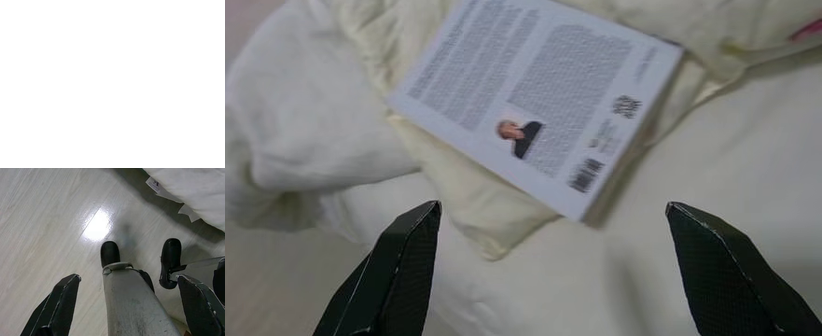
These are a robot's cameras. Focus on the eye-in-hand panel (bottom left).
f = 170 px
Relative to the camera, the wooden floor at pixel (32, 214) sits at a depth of 62.8 cm.
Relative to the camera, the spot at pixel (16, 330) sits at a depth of 65.8 cm.
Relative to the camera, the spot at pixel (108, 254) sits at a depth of 60.0 cm.
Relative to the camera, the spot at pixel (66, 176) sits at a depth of 60.6 cm.
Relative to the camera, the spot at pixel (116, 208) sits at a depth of 62.2 cm.
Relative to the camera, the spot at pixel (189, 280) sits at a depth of 10.0 cm.
